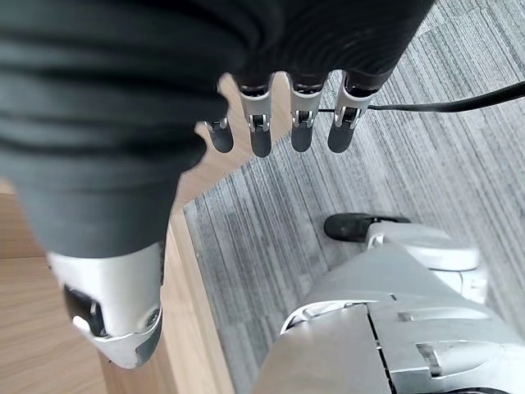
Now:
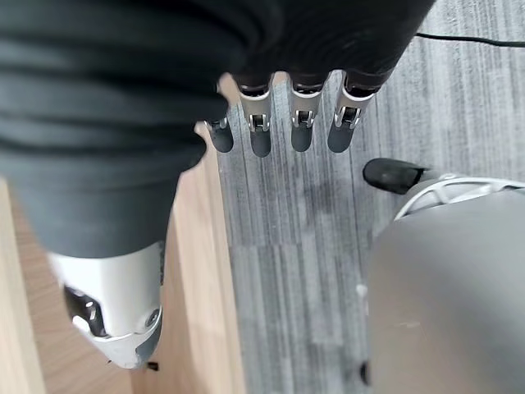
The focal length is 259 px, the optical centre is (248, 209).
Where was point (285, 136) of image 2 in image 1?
[249, 210]
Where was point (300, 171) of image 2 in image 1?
[269, 239]
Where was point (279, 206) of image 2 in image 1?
[257, 276]
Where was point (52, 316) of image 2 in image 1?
out of view
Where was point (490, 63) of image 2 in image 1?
[403, 118]
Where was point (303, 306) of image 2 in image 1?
hidden
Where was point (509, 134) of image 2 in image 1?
[439, 172]
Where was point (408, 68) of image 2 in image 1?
hidden
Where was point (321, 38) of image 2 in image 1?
on the gripper
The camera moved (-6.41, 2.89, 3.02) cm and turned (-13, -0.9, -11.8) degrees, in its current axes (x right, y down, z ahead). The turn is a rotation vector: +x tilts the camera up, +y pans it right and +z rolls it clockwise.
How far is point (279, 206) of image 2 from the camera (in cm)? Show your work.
In image 1: (257, 276)
Lens distortion: small
Corrected for the turn = (257, 276) rotated by (13, 0.9, 11.8) degrees = (253, 217)
Disparity in x = 253 - 279 = -26 px
Pixels from centre = 253 - 248 = 5 px
Depth = (focal length * move right - pixels from centre * move ahead) / disparity = (259 * (-6.41) - 5 * 3.02) / (-26) = (-1660.19 - 15.1) / (-26) = -1675.29 / (-26) = 64.4 cm
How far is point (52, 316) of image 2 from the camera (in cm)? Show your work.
In image 1: out of view, so can't triangulate
Estimated depth ≈ 34.0 cm
